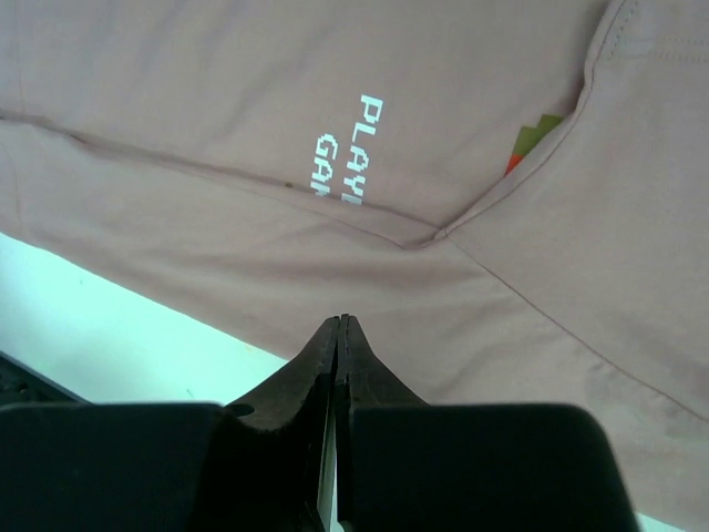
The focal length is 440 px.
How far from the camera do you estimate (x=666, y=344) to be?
204 mm

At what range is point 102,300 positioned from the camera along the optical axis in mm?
370

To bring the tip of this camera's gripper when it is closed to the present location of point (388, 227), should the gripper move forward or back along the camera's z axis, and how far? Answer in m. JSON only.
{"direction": "forward", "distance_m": 0.092}

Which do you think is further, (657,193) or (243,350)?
(243,350)

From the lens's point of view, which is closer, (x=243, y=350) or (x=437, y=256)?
(x=437, y=256)

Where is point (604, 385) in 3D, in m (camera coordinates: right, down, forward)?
(0.126, 0.059, 0.221)

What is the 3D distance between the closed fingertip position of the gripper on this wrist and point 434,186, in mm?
109

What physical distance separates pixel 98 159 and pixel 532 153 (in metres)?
0.296

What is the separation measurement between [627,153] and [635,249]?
0.142 ft

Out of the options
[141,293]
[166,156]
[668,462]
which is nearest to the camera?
[668,462]

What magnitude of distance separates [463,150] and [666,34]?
0.088m

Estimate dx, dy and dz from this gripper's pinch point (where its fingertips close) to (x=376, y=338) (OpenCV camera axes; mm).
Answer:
(17, 23, 119)

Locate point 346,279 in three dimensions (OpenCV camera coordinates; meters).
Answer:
(-0.006, 0.006, 0.264)

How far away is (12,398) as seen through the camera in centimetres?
43.1

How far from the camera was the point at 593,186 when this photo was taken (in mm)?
196

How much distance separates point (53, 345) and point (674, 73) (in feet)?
1.688

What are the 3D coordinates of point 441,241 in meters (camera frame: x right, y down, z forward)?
(0.045, -0.015, 0.232)

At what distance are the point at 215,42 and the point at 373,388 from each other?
0.788 ft

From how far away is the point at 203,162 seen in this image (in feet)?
0.921

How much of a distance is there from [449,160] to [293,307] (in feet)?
0.449

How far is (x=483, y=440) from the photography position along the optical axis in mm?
32

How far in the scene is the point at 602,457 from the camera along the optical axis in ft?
0.105

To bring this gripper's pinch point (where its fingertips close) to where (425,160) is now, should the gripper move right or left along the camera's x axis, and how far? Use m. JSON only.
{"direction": "right", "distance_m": 0.041}

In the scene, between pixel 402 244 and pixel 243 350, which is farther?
pixel 243 350

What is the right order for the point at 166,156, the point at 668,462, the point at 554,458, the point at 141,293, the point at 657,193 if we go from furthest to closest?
the point at 141,293
the point at 166,156
the point at 668,462
the point at 657,193
the point at 554,458

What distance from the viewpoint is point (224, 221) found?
0.945 ft

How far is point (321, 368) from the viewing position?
0.322 ft
